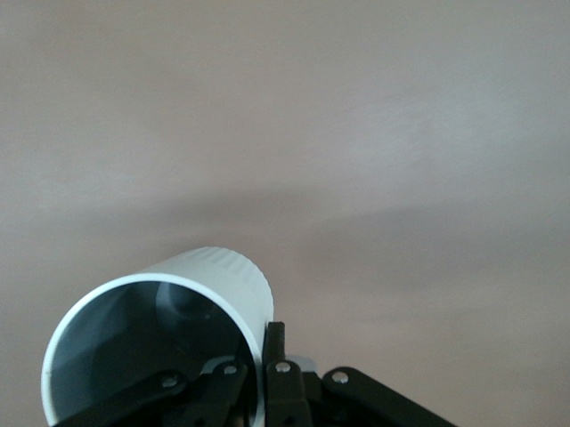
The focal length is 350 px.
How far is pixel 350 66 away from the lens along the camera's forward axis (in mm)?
321

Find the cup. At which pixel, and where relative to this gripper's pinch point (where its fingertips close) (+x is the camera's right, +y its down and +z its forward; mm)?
(169, 329), offset (-60, 10, 44)

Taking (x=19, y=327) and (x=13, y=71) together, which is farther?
(x=19, y=327)

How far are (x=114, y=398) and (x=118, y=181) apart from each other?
0.968ft

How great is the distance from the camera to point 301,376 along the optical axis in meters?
0.113

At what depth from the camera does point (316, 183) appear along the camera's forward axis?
33.8 centimetres

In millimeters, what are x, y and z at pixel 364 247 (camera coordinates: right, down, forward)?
(77, 33, 343)

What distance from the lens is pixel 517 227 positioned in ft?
1.079

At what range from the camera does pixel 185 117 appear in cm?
33.9

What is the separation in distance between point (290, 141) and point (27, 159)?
27.6cm

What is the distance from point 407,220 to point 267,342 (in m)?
0.239

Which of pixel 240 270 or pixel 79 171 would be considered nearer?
pixel 240 270

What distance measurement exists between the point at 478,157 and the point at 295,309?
0.233 meters

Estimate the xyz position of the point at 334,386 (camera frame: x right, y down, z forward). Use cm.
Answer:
(1.4, 5.3, 10.5)

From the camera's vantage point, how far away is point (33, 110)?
0.349m

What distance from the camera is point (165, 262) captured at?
0.688ft

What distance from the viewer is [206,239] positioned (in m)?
0.355

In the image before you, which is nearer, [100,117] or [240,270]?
[240,270]
